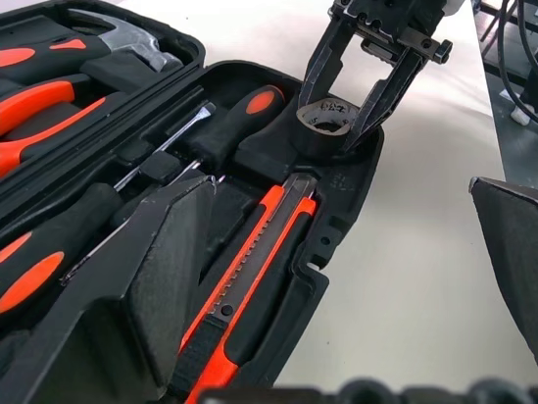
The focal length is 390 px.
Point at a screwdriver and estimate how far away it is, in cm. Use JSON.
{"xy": [33, 261], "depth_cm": 16.2}
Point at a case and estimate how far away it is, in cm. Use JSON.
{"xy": [119, 131], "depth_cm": 21.9}
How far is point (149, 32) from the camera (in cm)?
30.6
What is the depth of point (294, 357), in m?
0.17
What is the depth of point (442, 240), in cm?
22.8
